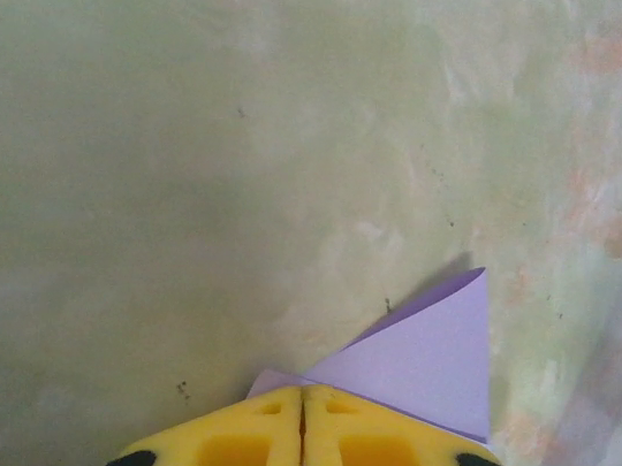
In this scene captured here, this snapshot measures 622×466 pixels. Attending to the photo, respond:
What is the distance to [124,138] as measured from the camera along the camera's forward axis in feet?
0.214

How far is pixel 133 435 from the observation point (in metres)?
0.072

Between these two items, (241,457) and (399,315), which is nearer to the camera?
(241,457)

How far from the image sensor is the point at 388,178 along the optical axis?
4.07 inches

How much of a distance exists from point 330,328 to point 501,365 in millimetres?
85

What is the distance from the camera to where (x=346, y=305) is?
0.329 feet

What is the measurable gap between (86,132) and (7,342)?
3.0 cm

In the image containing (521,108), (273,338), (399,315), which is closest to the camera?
(273,338)

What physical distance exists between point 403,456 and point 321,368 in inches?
1.24

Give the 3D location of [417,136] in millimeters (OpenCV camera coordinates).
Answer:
(25, -23, 108)

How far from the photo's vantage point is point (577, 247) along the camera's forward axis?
0.181 m

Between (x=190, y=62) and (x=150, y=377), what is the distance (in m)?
0.051

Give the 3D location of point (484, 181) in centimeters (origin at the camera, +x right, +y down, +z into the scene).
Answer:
(4.9, -1.5, 13.0)

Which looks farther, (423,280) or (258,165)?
(423,280)

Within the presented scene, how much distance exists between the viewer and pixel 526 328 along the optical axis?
162 mm

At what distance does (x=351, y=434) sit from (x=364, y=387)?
3.7cm

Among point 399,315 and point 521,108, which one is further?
point 521,108

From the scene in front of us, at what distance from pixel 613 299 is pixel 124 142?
236 mm

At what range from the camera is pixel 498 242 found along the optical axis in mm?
140

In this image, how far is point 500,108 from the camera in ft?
0.425

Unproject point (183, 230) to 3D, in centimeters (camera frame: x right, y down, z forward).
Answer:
(-2.1, 0.0, 7.3)

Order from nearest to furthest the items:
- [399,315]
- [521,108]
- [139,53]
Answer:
1. [139,53]
2. [399,315]
3. [521,108]

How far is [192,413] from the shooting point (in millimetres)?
79
